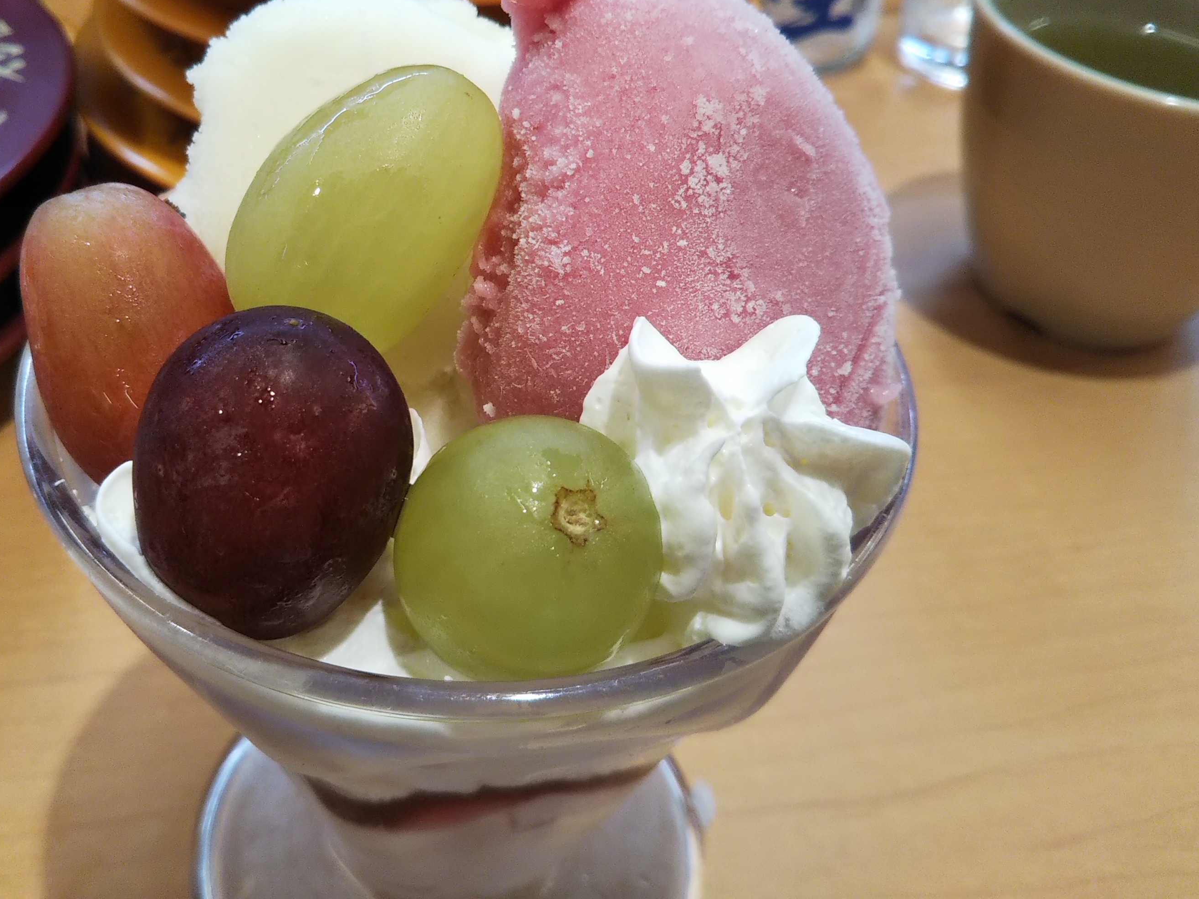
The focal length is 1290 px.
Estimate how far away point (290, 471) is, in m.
0.101
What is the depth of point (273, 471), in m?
0.101
